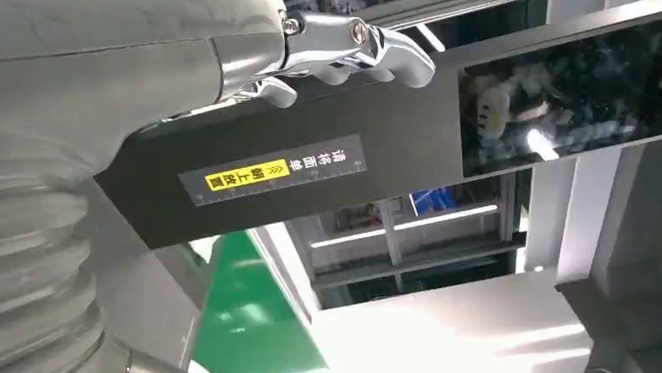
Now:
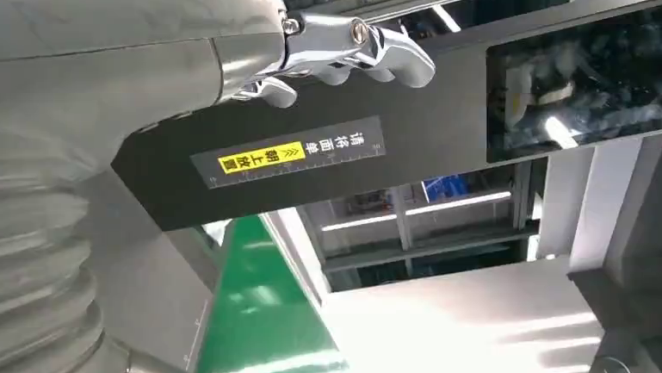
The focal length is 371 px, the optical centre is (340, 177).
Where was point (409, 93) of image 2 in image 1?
[387, 112]
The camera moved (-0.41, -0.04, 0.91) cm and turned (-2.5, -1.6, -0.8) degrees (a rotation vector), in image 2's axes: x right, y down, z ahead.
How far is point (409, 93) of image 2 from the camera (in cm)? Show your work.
Same point in image 1: (387, 112)
Lens distortion: small
With the camera's turn undone = (387, 112) rotated by (2.5, 1.6, 0.8) degrees = (399, 96)
Shift in x = 399 - 409 = -10 px
Pixels from centre = 399 - 340 = 59 px
Depth = (focal length * move right - pixels from centre * move ahead) / shift = (371 * (-0.41) - 59 * 0.91) / (-10) = (-152.11 - 53.69) / (-10) = -205.8 / (-10) = 20.6 cm
